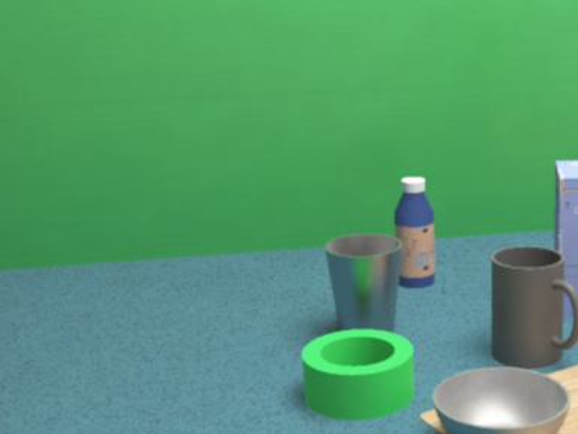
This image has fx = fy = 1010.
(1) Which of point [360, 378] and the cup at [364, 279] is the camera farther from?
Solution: cup at [364, 279]
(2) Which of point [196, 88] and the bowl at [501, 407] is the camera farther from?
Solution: point [196, 88]
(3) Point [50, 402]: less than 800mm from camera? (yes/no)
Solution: No
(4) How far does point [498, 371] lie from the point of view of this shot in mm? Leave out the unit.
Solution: 941
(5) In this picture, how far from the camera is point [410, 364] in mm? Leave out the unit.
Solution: 991
